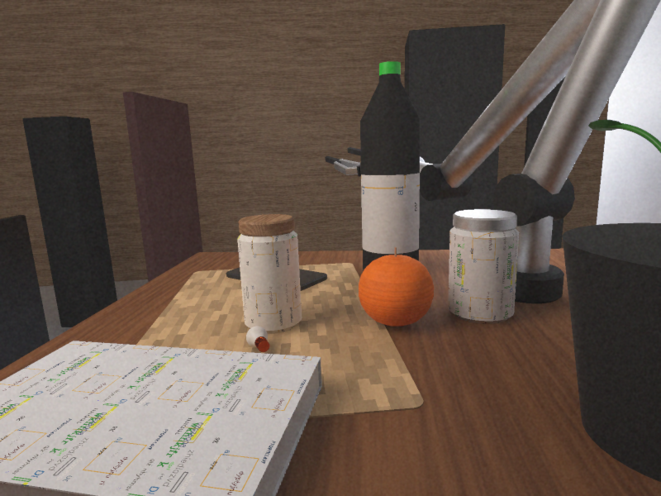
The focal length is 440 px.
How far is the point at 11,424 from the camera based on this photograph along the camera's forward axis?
28.2 centimetres

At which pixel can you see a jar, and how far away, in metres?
[482, 265], 0.462 metres

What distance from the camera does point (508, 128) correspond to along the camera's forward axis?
1.969 ft

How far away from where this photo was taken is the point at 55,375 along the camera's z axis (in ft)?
1.125

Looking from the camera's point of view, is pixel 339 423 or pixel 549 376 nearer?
pixel 339 423

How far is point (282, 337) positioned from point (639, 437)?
0.312 m

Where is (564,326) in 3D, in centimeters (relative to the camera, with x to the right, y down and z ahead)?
(25.2, 8.4, 46.9)

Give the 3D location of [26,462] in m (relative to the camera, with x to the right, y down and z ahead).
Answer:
(-0.172, 0.121, 0.246)

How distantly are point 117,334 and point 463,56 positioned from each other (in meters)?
2.029

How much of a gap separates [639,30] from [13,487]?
0.600 metres

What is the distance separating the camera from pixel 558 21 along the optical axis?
477mm

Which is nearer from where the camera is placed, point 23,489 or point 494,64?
point 23,489

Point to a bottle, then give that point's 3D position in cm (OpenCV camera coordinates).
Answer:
(390, 170), at (8.5, -11.0, 61.7)

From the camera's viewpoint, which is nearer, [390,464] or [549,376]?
[390,464]

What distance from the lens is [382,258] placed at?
477 mm

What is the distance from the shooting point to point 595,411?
27.9 cm

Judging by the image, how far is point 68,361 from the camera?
36.6 cm

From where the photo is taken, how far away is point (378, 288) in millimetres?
449

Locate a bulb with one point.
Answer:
(258, 338)

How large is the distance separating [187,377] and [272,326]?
0.141 metres
